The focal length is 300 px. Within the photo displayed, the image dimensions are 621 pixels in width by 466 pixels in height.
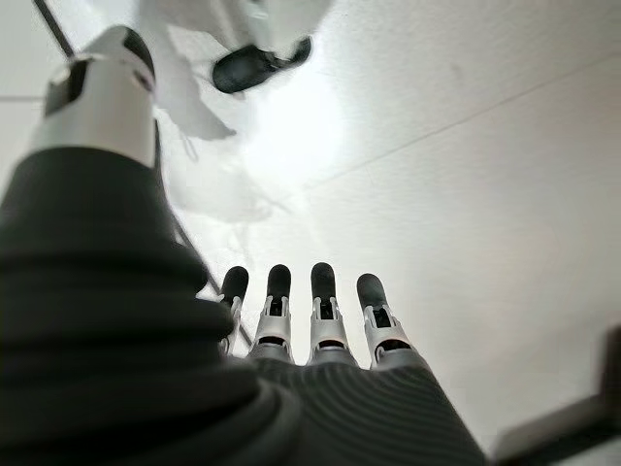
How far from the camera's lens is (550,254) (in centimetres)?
62.8

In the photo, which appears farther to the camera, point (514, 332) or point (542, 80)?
point (514, 332)

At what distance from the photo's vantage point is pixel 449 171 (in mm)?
568

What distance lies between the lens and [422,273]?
624 mm

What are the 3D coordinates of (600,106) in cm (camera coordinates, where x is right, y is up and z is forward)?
(54.3, 19.0, 54.6)

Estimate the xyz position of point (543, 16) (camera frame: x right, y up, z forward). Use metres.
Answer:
(0.401, 0.313, 0.493)

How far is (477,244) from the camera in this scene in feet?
2.007

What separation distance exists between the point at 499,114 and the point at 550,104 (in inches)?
3.48

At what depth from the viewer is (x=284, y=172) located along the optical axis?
1.817 ft

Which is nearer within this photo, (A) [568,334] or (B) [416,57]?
(B) [416,57]

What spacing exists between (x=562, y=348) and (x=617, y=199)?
34.4cm

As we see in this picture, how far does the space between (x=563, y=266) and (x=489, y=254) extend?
0.164 meters

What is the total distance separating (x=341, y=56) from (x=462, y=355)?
66.6cm

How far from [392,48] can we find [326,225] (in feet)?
1.044

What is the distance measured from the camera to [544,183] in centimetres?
58.4

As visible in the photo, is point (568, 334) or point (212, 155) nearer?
point (212, 155)

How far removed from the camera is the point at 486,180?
1.890ft

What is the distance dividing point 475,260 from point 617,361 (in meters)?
0.469

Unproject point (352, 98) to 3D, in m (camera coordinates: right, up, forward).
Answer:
(0.109, 0.200, 0.527)

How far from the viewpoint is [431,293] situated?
2.093 feet

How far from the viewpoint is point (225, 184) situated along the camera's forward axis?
550 mm
